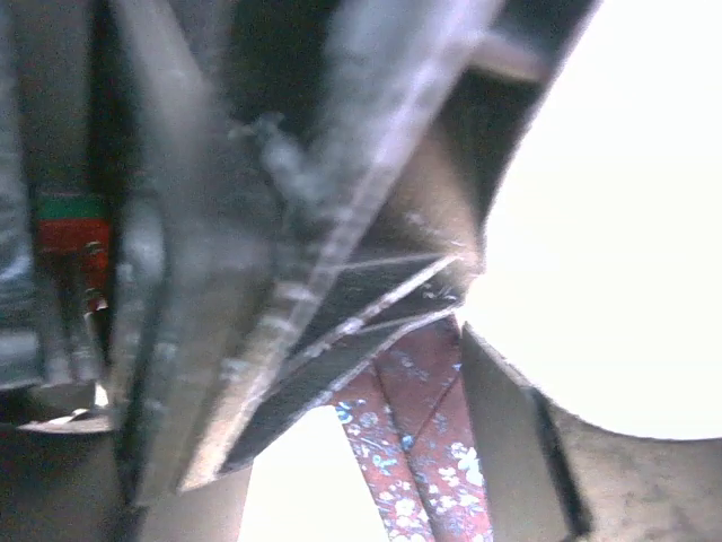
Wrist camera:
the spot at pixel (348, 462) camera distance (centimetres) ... 17.3
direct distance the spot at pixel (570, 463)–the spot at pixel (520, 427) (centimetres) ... 2.1
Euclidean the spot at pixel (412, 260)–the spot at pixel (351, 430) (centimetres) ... 10.8
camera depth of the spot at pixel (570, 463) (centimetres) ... 6.5
